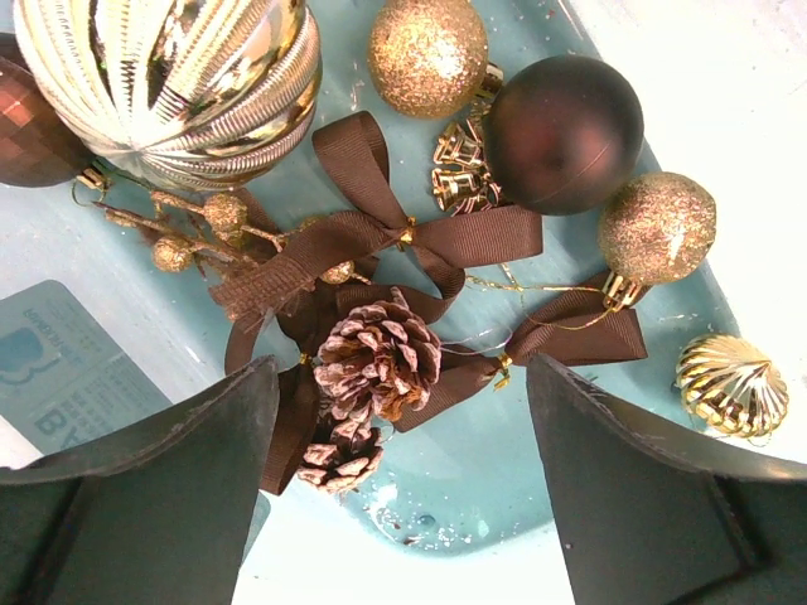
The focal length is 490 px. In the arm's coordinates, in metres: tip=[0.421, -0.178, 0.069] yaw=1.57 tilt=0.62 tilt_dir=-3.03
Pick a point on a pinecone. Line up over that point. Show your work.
Pinecone: pixel (378, 359)
Spot straight below the gripper: (406, 343)
Error right in the image ~ -0.009 m
Error up in the image ~ -0.004 m
Image right, in the arm's axes = (cos(yaw), sin(yaw)) = (cos(1.57), sin(1.57)) = (0.001, 1.000)
Image up, in the arm's axes = (-sin(yaw), cos(yaw)) = (-1.000, 0.001)
Move = error right * image right + error up * image up = -0.009 * (0.001, 1.000) + (-0.004) * (-1.000, 0.001) = (0.004, -0.009) m
New position = tip + move = (0.421, -0.178) + (0.004, -0.009) = (0.425, -0.187) m
Length of the move = sqrt(0.004**2 + (-0.009)**2) = 0.010 m
Already lined up (within 0.02 m)? 0.010 < 0.02, so yes
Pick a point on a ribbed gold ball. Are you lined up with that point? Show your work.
Ribbed gold ball: pixel (177, 76)
Spot straight below the gripper: (406, 343)
Error right in the image ~ -0.051 m
Error up in the image ~ 0.080 m
Image right, in the arm's axes = (cos(yaw), sin(yaw)) = (cos(1.57), sin(1.57)) = (0.001, 1.000)
Image up, in the arm's axes = (-sin(yaw), cos(yaw)) = (-1.000, 0.001)
Move = error right * image right + error up * image up = -0.051 * (0.001, 1.000) + 0.080 * (-1.000, 0.001) = (-0.080, -0.051) m
New position = tip + move = (0.421, -0.178) + (-0.080, -0.051) = (0.341, -0.229) m
Length of the move = sqrt((-0.080)**2 + (-0.051)**2) = 0.095 m
Lined up (within 0.02 m)? 0.095 >= 0.02, so no
